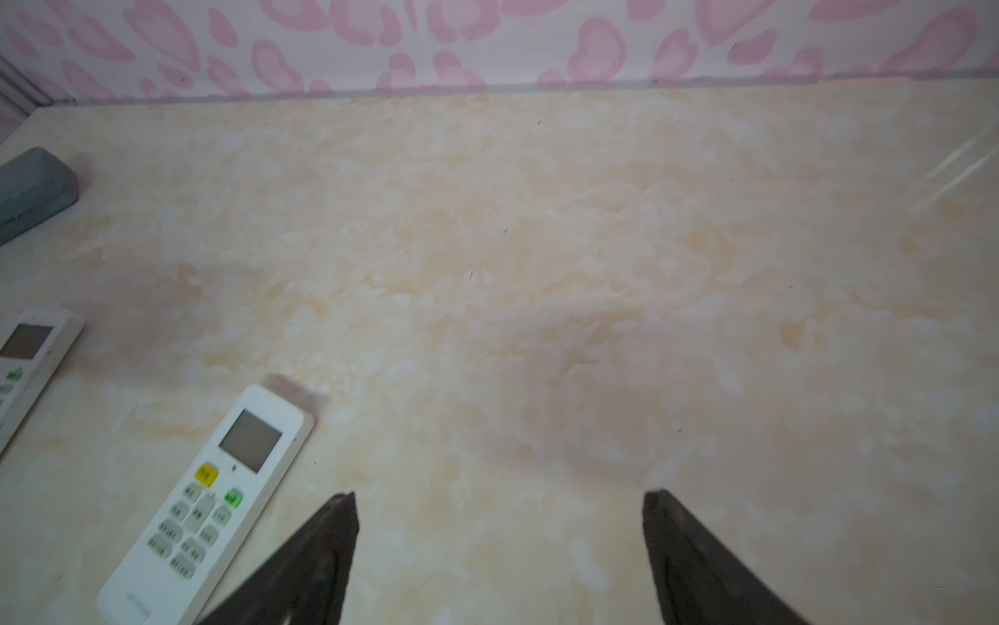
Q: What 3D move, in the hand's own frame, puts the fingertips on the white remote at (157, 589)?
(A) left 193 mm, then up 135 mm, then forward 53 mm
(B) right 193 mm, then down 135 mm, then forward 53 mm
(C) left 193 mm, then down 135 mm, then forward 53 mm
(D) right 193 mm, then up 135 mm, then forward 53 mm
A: (C)
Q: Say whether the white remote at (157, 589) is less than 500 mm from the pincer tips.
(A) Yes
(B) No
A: (A)
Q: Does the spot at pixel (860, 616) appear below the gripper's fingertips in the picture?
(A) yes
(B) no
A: (A)
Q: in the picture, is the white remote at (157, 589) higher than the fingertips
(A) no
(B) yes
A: (A)
